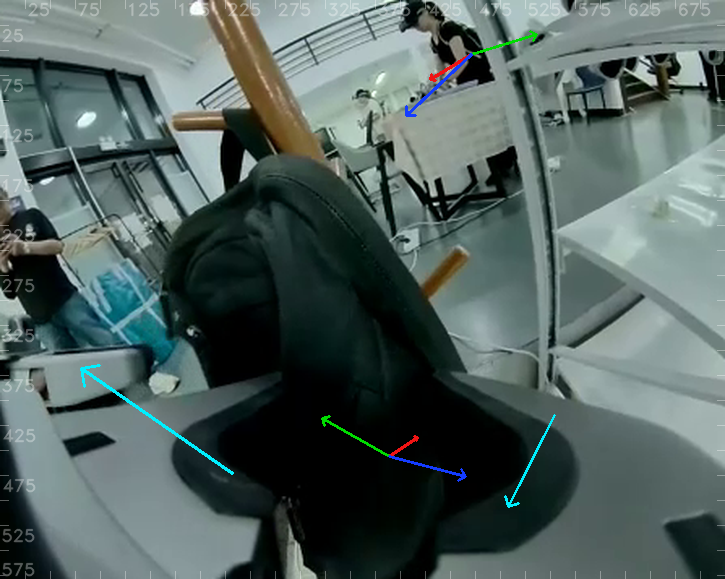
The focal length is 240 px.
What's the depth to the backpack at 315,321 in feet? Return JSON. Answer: {"result_ft": 0.3}
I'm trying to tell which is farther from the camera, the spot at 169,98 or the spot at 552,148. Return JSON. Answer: {"result": "spot at 169,98"}
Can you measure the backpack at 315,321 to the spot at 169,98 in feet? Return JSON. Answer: {"result_ft": 20.3}
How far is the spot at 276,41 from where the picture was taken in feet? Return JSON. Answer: {"result_ft": 11.1}
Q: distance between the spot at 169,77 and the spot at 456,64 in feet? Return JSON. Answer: {"result_ft": 19.2}
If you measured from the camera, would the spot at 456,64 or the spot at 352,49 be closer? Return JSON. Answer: {"result": "spot at 456,64"}
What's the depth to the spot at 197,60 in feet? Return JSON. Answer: {"result_ft": 10.9}
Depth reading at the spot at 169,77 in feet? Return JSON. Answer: {"result_ft": 10.2}
